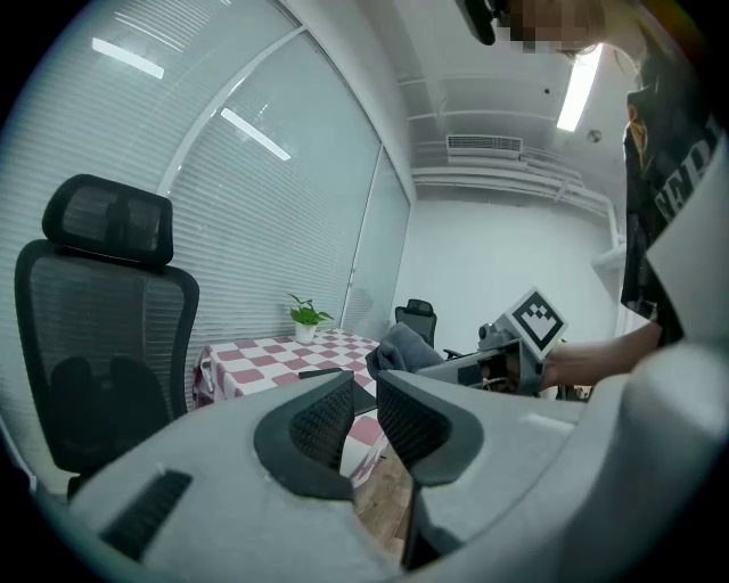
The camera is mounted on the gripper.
[request] What depth would a depth sensor at the camera report for the surface at (332, 194)?
[reply] ~95.5 cm.
[request] Where along the depth axis is the surface at (346, 410), counting from the camera?
[reply] ~9.3 cm.
[request] How much distance lies between the surface at (445, 154) and the surface at (346, 410), point to point?
[reply] ~324.5 cm.
[request] Compute the depth of the surface at (246, 270) in camera coordinates.
[reply] ~61.0 cm.
[request] For this image, is the surface at (310, 200) less than 50 cm away from the camera?
[reply] No.
[request] What's the extra depth of the surface at (361, 167) beyond the surface at (303, 423)?
[reply] ~109.8 cm.
[request] What's the depth of the surface at (445, 154) in this frame?
[reply] ~211.5 cm.
